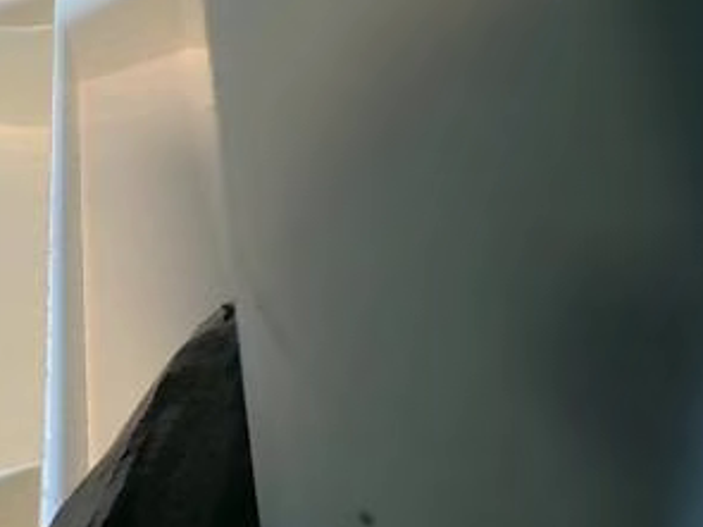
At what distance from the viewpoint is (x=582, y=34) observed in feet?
0.150

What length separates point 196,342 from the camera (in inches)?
2.98

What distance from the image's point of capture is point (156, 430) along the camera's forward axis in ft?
0.224

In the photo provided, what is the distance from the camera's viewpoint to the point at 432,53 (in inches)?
1.90

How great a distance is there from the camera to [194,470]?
0.065 metres

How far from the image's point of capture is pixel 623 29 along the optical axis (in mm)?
45

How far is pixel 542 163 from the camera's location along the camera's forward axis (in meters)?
0.049

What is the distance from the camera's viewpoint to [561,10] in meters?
0.045

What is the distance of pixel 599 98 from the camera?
0.154ft
